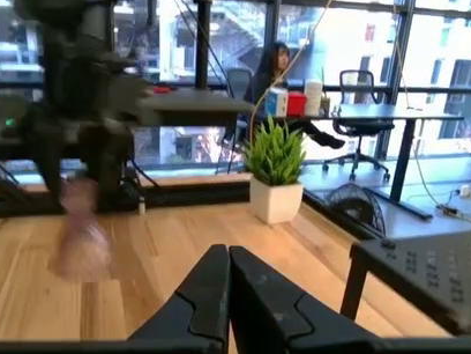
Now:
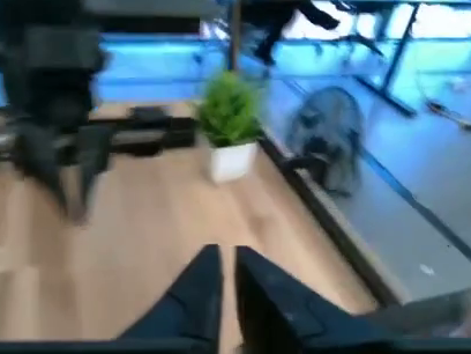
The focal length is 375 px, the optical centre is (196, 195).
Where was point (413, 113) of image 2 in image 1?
[429, 217]
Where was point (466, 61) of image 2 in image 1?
[467, 172]
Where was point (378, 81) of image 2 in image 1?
[387, 191]
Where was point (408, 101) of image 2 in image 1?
[420, 206]
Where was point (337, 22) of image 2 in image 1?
[339, 141]
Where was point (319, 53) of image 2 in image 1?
[325, 171]
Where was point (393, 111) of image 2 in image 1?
[408, 216]
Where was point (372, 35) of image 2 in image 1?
[371, 153]
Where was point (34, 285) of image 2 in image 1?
[118, 291]
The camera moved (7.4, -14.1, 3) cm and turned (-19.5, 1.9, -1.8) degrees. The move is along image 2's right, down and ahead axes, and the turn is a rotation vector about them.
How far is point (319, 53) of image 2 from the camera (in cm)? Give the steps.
In image 1: (325, 171)
Lens distortion: small
Without the rotation = (325, 171) rotated by (19.5, -1.9, 1.8) degrees = (324, 40)
Parallax in y = 40 - 53 = -13 px
Pixels from centre = 40 - 195 = -155 px
Depth = (focal length * move down - pixels from centre * move ahead) / parallax = (375 * (-14.1) - (-155) * 3) / (-13) = (-5287.5 - (-465)) / (-13) = -4822.5 / (-13) = 371.0 cm
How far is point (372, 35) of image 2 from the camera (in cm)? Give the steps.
In image 1: (371, 153)
Lens distortion: small
Without the rotation = (371, 153) rotated by (19.5, -1.9, 1.8) degrees = (376, 21)
Parallax in y = 21 - 35 = -14 px
Pixels from centre = 21 - 195 = -174 px
Depth = (focal length * move down - pixels from centre * move ahead) / parallax = (375 * (-14.1) - (-174) * 3) / (-14) = (-5287.5 - (-522)) / (-14) = -4765.5 / (-14) = 340.4 cm
